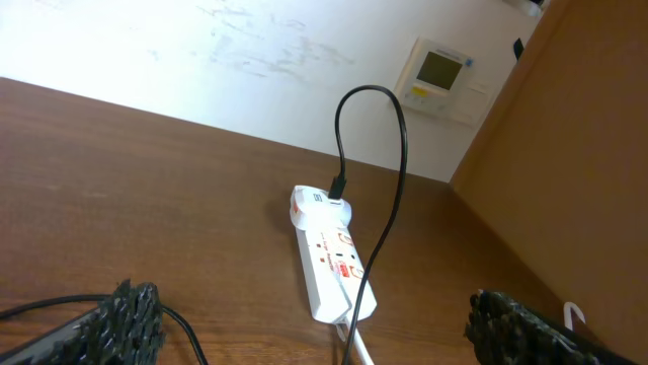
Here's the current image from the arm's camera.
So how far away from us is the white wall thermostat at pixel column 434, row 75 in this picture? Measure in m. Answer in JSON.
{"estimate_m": 0.638}
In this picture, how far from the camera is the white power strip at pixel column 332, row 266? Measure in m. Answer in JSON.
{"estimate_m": 0.346}
